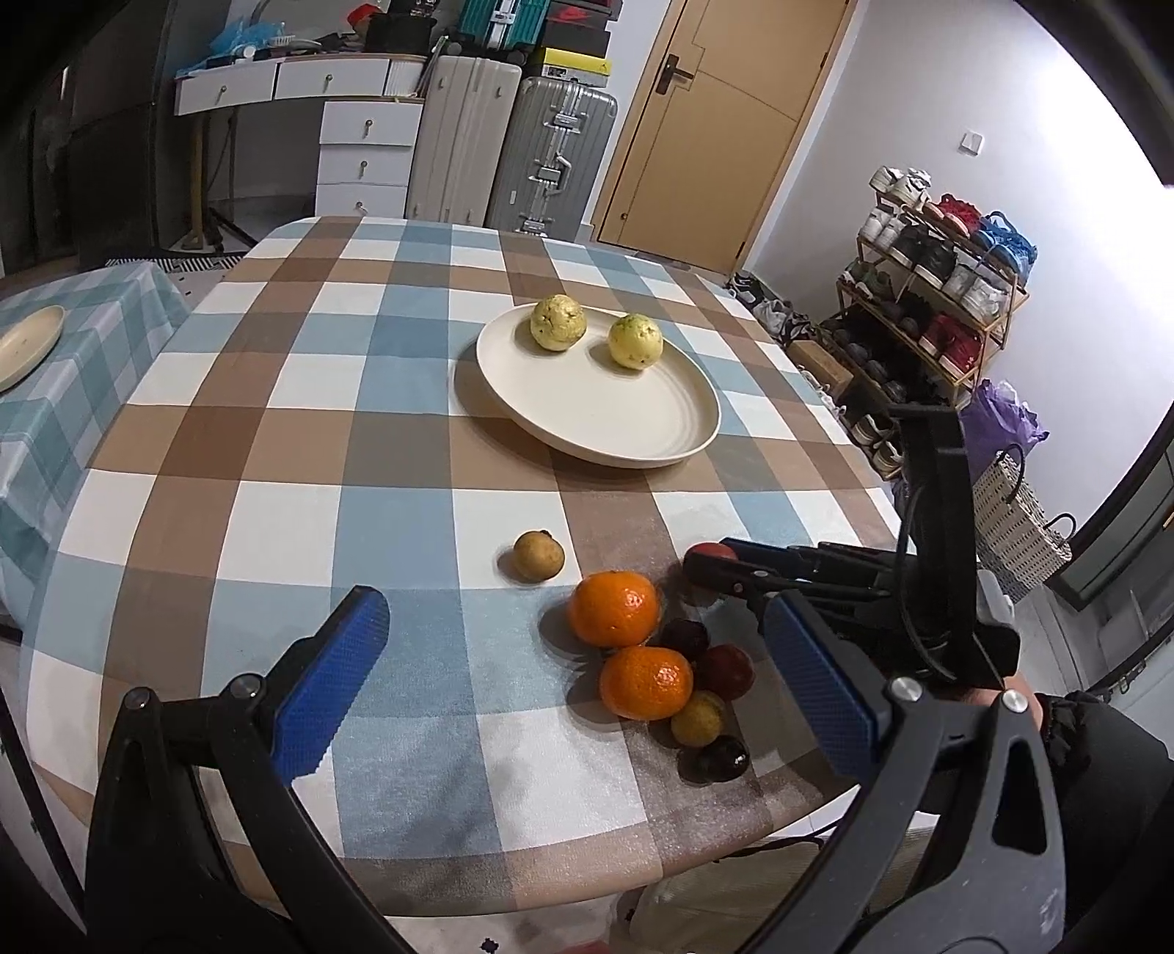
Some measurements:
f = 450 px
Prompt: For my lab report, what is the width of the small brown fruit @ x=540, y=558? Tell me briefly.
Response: Measured across, the small brown fruit @ x=540, y=558 comes to 2.4 cm.

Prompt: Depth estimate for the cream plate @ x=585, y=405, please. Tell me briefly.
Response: The range from the camera to the cream plate @ x=585, y=405 is 33.4 cm.

